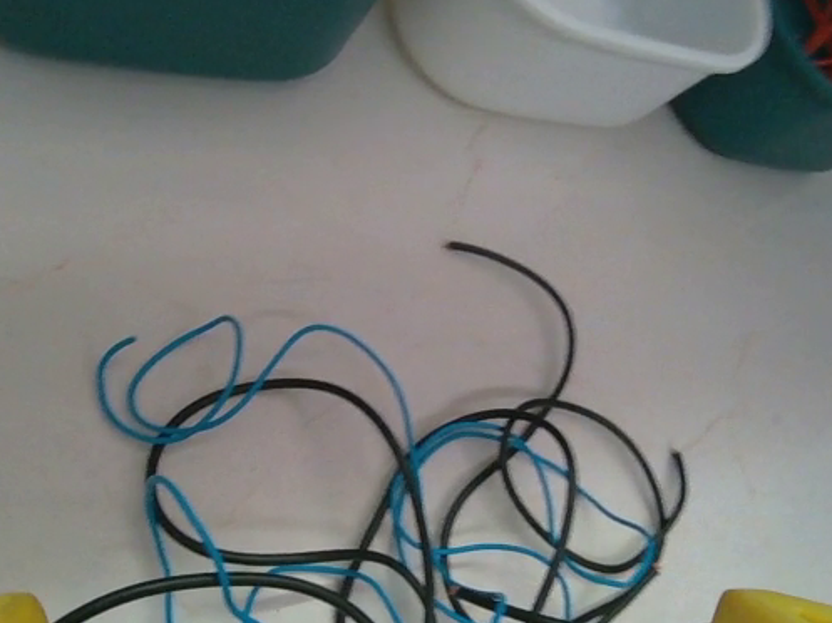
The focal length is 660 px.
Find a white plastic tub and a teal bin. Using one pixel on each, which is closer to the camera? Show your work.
White plastic tub: at (570, 51), depth ≈ 23.8 cm
Teal bin: at (774, 114), depth ≈ 31.0 cm
Depths: 23.8 < 31.0
Answer: white plastic tub
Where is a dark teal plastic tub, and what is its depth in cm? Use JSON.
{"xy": [226, 29], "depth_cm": 19.6}
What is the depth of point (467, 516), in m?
0.227
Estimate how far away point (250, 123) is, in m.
0.232
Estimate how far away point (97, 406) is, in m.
0.186
